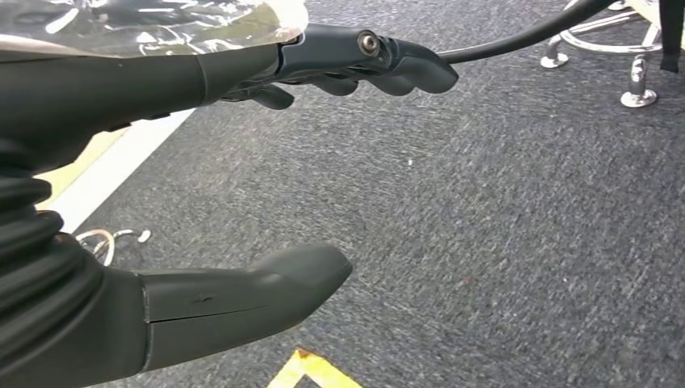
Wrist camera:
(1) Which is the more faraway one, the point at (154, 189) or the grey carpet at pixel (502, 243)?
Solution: point at (154, 189)
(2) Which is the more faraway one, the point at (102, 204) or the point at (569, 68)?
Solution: point at (102, 204)
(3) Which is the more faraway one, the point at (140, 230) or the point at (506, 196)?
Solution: point at (140, 230)
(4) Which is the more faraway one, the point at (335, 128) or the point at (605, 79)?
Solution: point at (335, 128)
